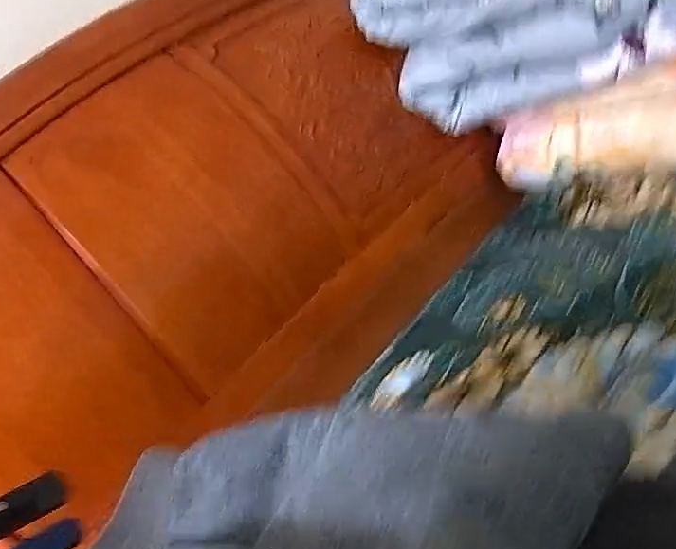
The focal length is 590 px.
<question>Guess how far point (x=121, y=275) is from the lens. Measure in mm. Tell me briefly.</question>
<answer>About 598 mm.</answer>
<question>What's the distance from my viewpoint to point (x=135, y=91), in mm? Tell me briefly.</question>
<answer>Looks like 650 mm.</answer>
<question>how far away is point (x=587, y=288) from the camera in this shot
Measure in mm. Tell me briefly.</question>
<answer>603 mm, roughly.</answer>
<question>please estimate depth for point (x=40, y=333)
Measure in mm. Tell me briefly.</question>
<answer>Roughly 547 mm.</answer>
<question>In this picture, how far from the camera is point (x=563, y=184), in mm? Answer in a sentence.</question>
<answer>I'd estimate 826 mm.</answer>
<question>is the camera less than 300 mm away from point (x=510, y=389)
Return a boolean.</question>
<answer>False</answer>
